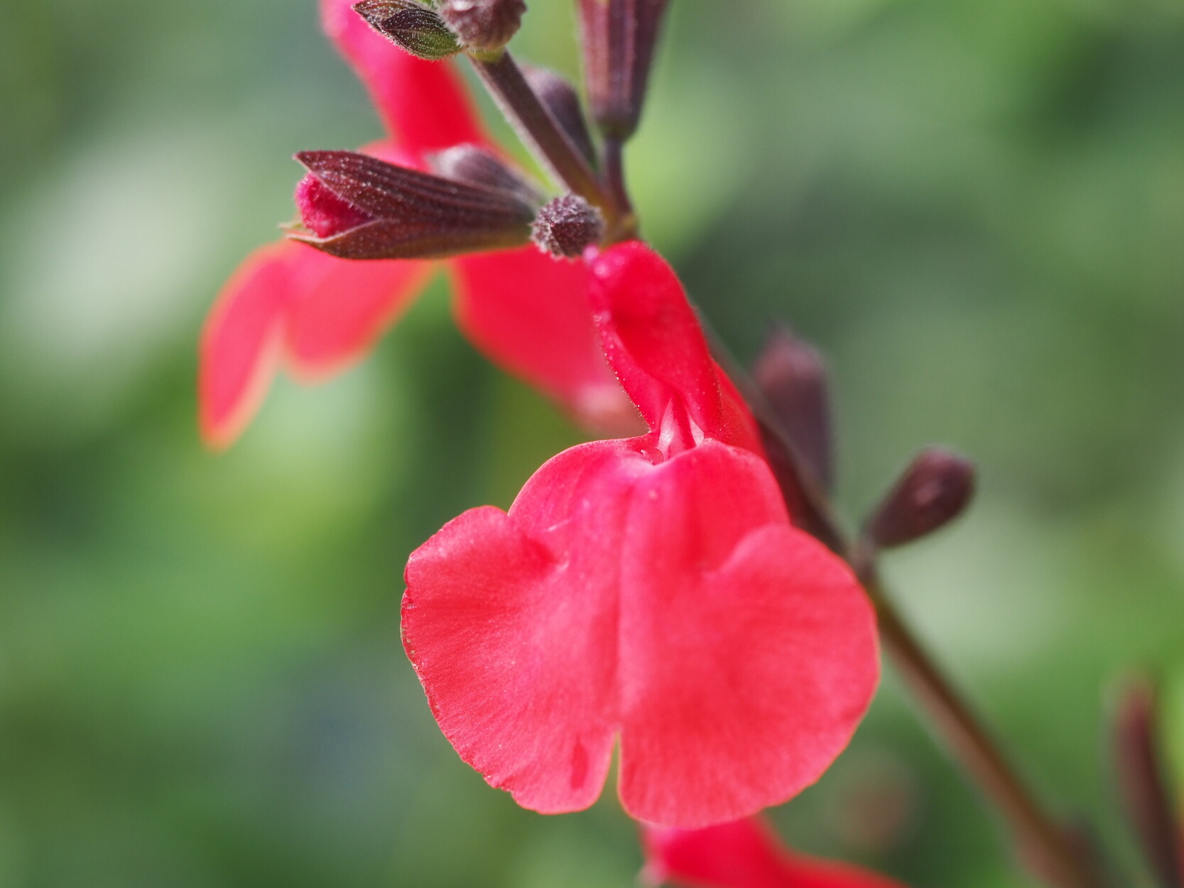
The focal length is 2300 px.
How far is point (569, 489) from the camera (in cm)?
10.0
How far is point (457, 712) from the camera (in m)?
0.096
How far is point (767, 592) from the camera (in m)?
0.092
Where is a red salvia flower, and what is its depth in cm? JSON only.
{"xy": [643, 601], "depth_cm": 9.5}
